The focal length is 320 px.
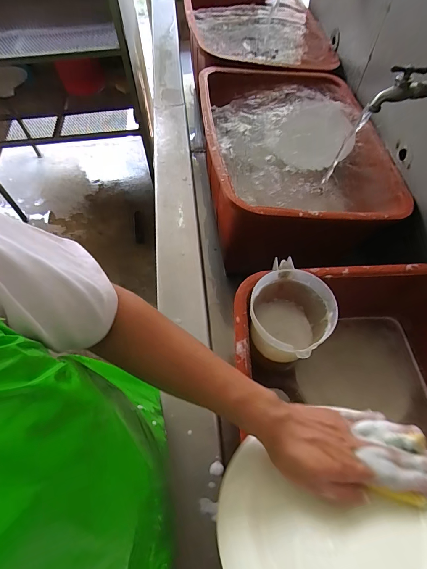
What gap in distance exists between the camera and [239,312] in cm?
57.0

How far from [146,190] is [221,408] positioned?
5.453 feet

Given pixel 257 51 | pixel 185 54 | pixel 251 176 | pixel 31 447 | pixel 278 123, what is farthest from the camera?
pixel 185 54

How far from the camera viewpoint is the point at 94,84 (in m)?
1.49

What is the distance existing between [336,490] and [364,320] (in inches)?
18.50

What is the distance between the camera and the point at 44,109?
1.60 meters

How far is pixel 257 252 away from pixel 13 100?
1.56m

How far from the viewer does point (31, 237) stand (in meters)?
0.30

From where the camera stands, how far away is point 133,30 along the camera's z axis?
4.021 ft

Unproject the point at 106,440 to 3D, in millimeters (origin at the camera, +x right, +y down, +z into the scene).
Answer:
(-84, 123, 251)

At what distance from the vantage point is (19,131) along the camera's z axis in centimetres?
157.6

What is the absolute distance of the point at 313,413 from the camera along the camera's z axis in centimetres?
37.3

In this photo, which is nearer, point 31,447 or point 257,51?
point 31,447

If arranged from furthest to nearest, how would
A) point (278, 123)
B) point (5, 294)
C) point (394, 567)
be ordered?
point (278, 123), point (394, 567), point (5, 294)

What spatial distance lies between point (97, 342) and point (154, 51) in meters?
1.25

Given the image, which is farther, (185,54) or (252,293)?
(185,54)

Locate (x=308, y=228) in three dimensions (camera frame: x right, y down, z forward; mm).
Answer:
(220, -129, 743)

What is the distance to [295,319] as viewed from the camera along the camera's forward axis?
63.8cm

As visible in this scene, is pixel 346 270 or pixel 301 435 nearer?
pixel 301 435

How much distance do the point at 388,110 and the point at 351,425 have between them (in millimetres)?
767

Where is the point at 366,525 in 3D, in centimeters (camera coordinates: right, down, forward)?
(15.1, 23.8, 31.6)

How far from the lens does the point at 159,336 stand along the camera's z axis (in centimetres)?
36.4

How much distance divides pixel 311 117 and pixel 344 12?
0.48 metres
